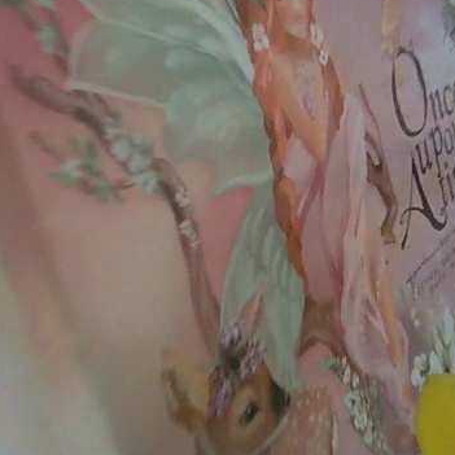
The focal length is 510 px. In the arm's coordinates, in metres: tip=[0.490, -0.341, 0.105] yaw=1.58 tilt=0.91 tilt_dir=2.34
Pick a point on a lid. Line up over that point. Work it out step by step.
Lid: at (176, 196)
Spot straight below the gripper: (160, 402)
Offset right in the image ≈ -0.006 m, after correcting for the viewing angle (in raw pixels, the point is right of the landing spot)
Offset up in the image ≈ 0.036 m
Image right, in the arm's axes = (cos(yaw), sin(yaw)) = (cos(1.58), sin(1.58)) = (-0.009, 1.000)
Image up, in the arm's axes = (-sin(yaw), cos(yaw)) = (-1.000, -0.009)
Move = offset right * image right + offset up * image up = -0.006 * (-0.009, 1.000) + 0.036 * (-1.000, -0.009) = (-0.036, -0.006) m
Goal = tip + move = (0.490, -0.341) + (-0.036, -0.006) = (0.454, -0.347) m
Distance to move = sqrt((-0.036)^2 + (-0.006)^2) = 0.036 m
Lined up before moving (within 0.02 m)? 0.036 >= 0.02, so no
